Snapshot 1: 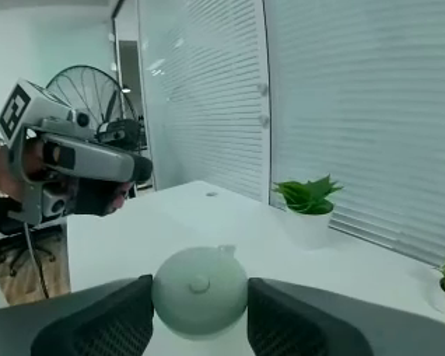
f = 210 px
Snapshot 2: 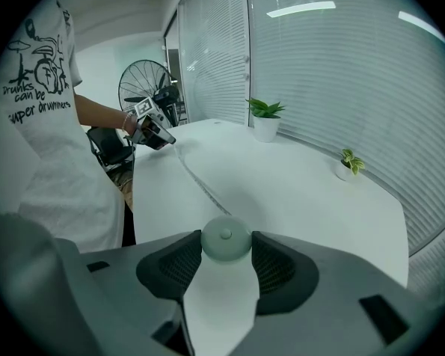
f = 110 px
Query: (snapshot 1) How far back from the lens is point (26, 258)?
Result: 1517 millimeters
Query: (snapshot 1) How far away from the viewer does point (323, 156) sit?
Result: 554 millimeters
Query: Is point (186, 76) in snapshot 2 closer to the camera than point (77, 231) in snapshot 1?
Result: Nope
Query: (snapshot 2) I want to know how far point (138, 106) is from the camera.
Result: 304 millimeters
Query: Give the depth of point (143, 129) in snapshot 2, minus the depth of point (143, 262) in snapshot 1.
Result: -99 millimeters
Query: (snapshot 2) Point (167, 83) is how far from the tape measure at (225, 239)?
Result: 1386 millimeters
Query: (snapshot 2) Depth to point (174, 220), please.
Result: 187 millimeters
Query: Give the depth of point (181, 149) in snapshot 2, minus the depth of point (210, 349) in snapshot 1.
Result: 171 millimeters
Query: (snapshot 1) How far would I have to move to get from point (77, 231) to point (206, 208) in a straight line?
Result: 425 millimeters
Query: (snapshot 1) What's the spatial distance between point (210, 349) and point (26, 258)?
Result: 2380 millimeters
